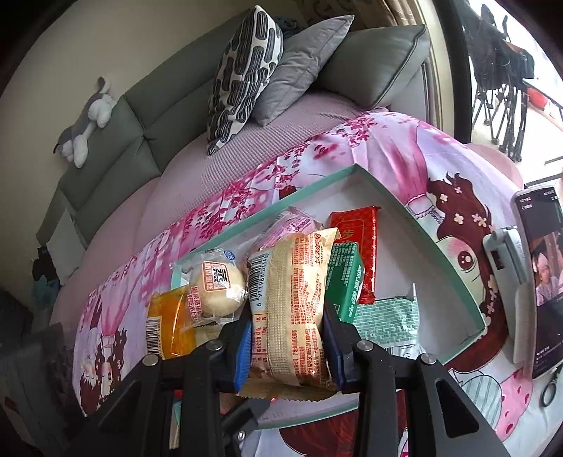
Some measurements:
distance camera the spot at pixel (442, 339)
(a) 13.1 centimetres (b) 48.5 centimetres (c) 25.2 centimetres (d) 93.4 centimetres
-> (a)
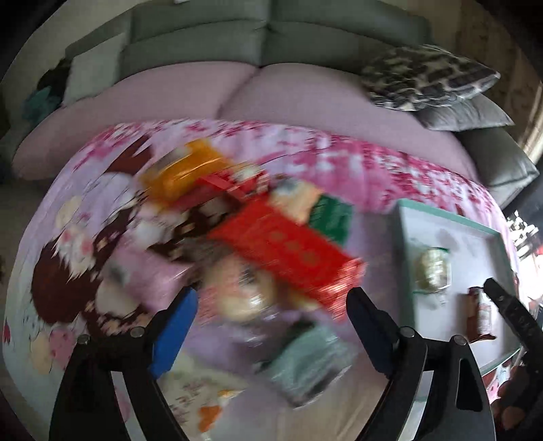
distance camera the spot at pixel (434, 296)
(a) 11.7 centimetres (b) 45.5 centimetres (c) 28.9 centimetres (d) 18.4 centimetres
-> (d)
